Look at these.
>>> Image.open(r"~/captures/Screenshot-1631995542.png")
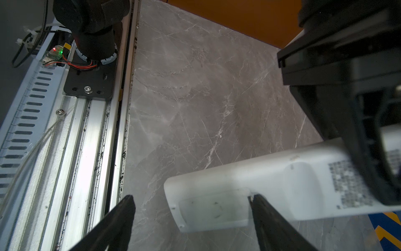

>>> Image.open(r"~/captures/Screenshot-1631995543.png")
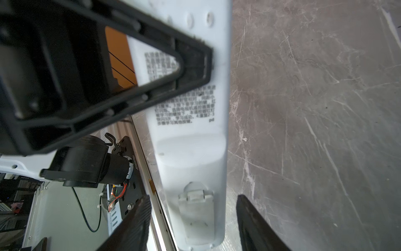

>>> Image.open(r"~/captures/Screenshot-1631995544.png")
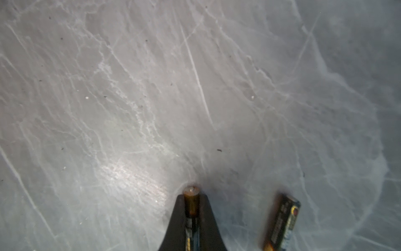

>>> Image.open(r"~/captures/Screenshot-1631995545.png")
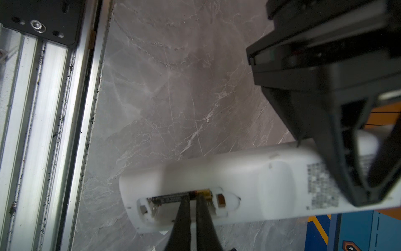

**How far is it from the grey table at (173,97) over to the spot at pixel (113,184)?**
16.5 cm

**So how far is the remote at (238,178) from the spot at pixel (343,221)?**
66.5 cm

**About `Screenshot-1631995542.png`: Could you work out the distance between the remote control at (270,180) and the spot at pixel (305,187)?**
2.1 cm

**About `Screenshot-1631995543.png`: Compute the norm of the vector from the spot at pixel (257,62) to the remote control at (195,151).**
27.3 cm

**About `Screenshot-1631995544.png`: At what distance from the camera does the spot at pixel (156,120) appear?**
9.8 cm

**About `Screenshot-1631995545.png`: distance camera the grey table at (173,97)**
26.1 cm

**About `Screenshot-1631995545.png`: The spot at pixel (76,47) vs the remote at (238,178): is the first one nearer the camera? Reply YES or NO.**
NO

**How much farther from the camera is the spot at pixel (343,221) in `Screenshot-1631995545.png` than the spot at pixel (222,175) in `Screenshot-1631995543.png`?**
37.2 cm

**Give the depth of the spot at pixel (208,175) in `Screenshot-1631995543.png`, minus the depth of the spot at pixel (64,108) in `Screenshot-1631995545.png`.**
-10.0 cm

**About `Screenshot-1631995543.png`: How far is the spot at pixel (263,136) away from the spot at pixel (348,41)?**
19.0 cm

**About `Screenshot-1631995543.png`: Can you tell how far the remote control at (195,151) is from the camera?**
8.7 cm

